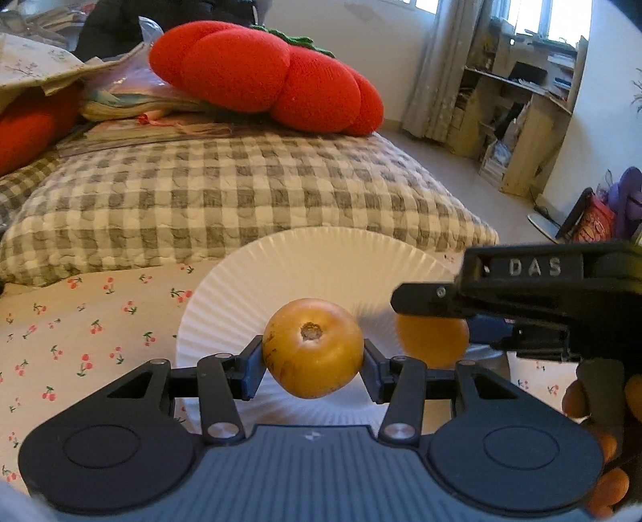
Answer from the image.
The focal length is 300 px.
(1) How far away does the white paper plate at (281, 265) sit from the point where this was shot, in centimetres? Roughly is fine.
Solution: 22cm.
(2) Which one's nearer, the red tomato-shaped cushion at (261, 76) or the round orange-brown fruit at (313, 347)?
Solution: The round orange-brown fruit.
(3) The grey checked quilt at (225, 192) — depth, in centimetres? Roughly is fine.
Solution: 25cm.
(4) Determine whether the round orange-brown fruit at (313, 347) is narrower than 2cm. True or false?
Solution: False.
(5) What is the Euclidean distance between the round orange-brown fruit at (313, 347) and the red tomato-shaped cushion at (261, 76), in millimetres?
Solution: 301mm.
